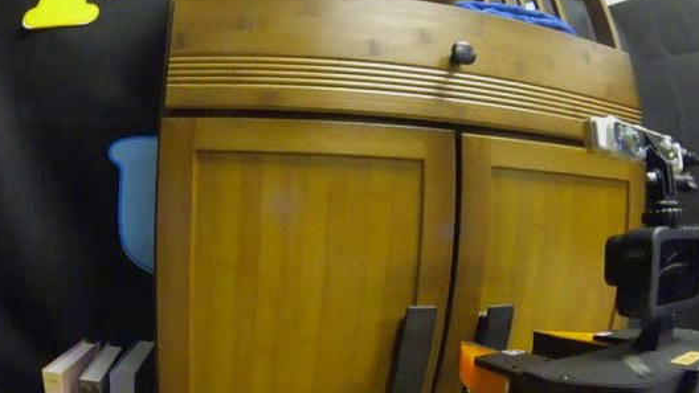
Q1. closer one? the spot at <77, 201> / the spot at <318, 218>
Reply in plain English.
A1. Between the spot at <77, 201> and the spot at <318, 218>, the lens is nearest to the spot at <318, 218>.

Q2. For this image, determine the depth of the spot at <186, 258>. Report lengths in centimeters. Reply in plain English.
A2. The distance from the camera to the spot at <186, 258> is 35.1 centimetres.

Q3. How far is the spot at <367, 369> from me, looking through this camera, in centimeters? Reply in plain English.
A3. From the look of it, the spot at <367, 369> is 39.0 centimetres from the camera.

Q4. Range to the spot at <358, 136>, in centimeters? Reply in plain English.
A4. From the look of it, the spot at <358, 136> is 38.5 centimetres from the camera.

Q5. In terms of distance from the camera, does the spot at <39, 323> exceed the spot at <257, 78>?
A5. yes

